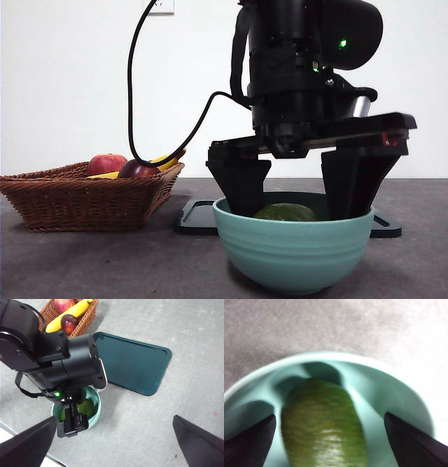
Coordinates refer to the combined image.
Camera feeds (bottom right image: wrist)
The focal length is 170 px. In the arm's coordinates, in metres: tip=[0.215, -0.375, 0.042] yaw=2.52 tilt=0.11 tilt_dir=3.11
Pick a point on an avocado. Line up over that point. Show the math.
Avocado: pixel (322, 428)
Spot straight below the gripper: (332, 418)
Error right in the picture ≈ -0.007 m
Error up in the picture ≈ 0.010 m (measured parallel to the ground, though from here the point appears below the landing spot)
Picture right, in the arm's axes = (cos(yaw), sin(yaw)) = (cos(2.52), sin(2.52)) = (-0.813, 0.582)
Picture up, in the arm's axes = (-sin(yaw), cos(yaw)) = (-0.582, -0.813)
Move = error right × picture right + error up × picture up = -0.007 × (-0.813, 0.582) + 0.010 × (-0.582, -0.813) = (0.000, -0.012) m
New position = tip + move = (0.215, -0.375) + (0.000, -0.012) = (0.215, -0.387) m
Distance to move = √(0.000² + (-0.012)²) = 0.012 m
Lined up already (within 0.02 m)? 0.012 < 0.02, so yes
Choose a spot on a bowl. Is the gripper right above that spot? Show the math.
Bowl: pixel (253, 380)
Spot straight below the gripper: (332, 418)
Error right in the picture ≈ -0.053 m
Error up in the picture ≈ 0.028 m
Picture right, in the arm's axes = (cos(yaw), sin(yaw)) = (cos(2.52), sin(2.52)) = (-0.813, 0.582)
Picture up, in the arm's axes = (-sin(yaw), cos(yaw)) = (-0.582, -0.813)
Move = error right × picture right + error up × picture up = -0.053 × (-0.813, 0.582) + 0.028 × (-0.582, -0.813) = (0.027, -0.054) m
New position = tip + move = (0.215, -0.375) + (0.027, -0.054) = (0.242, -0.429) m
Distance to move = √(0.027² + (-0.054)²) = 0.060 m
Lined up (within 0.02 m)? 0.060 ≥ 0.02, so no
